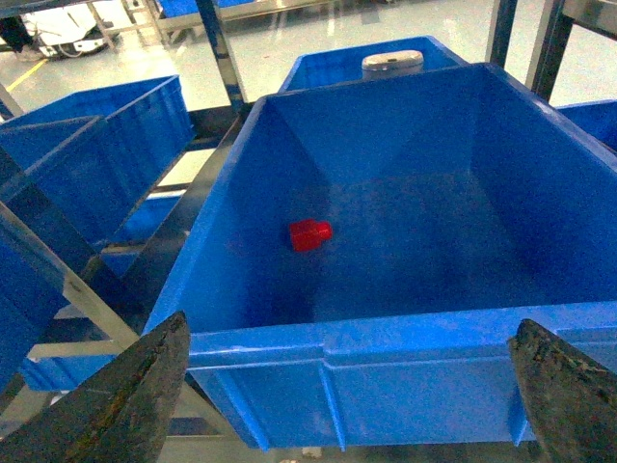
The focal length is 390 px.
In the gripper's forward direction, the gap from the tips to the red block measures 401 millimeters.
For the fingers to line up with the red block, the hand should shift 22 millimeters left.
